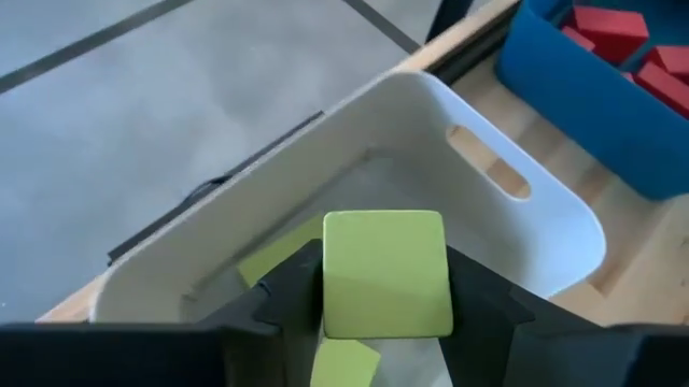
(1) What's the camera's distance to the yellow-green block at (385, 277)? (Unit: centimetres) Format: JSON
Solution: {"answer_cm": 8.4}
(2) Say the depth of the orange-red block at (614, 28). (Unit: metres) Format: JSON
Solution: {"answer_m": 0.289}
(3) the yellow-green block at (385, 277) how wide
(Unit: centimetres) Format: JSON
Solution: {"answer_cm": 3.0}
